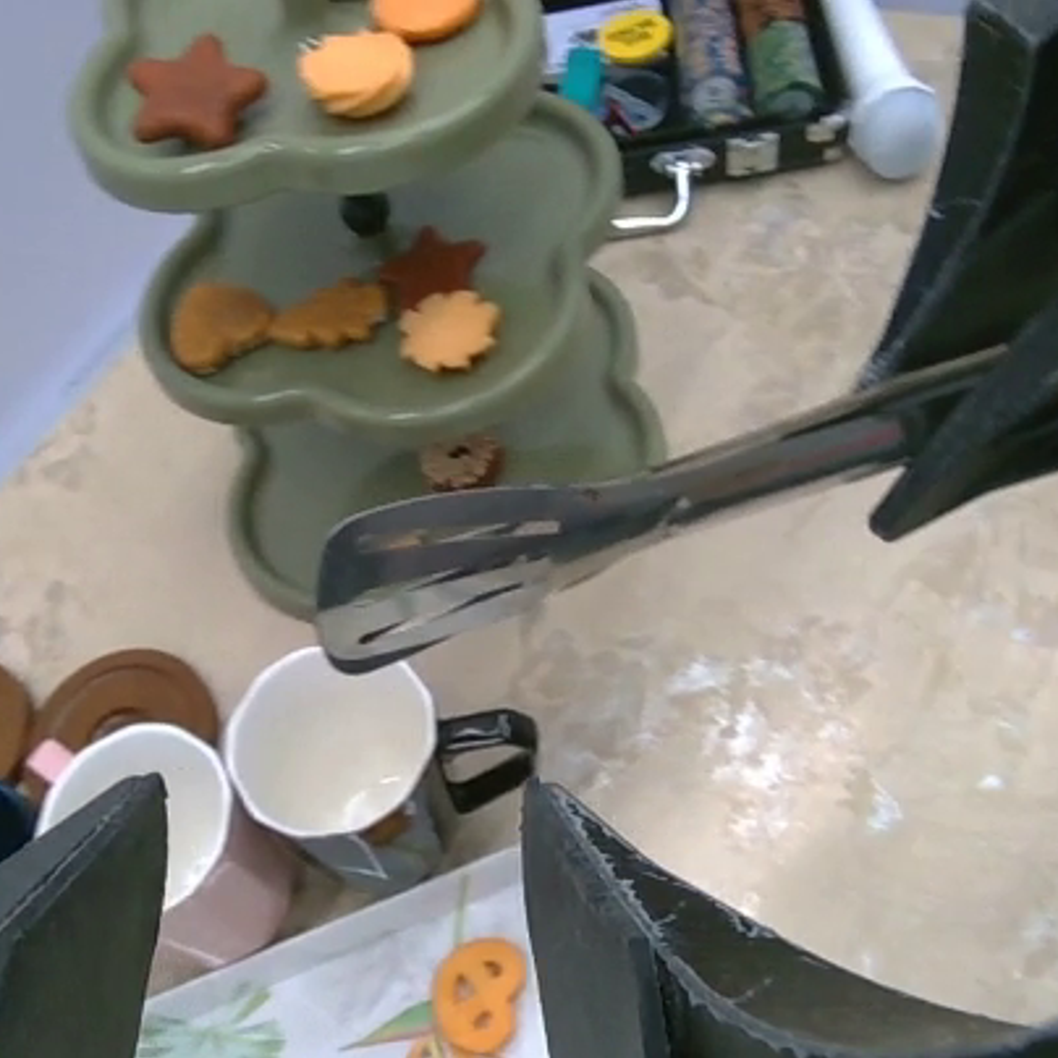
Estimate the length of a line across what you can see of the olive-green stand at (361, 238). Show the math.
Real size ~ 24.0 cm
Edge pixels: (141, 335), (604, 132)
Size in the image = sqrt((604 - 141)**2 + (335 - 132)**2) = 506 px
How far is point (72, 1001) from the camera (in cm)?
10.3
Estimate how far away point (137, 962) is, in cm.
12.9
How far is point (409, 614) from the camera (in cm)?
21.4
